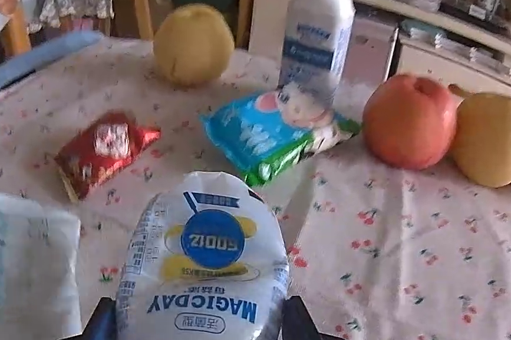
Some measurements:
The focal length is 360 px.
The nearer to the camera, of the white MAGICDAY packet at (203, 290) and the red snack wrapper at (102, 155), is the white MAGICDAY packet.
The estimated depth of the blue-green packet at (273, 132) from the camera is 23.6 centimetres.
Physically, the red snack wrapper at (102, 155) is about 6.0 centimetres in length.
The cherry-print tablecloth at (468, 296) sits 16.8 centimetres from the camera.
